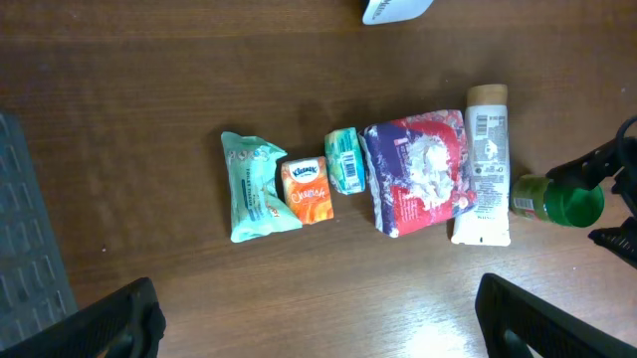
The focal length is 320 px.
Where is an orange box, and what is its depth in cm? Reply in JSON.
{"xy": [304, 173], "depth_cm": 38.3}
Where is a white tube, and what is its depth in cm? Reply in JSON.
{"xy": [481, 228], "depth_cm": 43.4}
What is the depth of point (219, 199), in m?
0.389
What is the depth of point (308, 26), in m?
0.405
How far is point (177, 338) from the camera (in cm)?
38.3
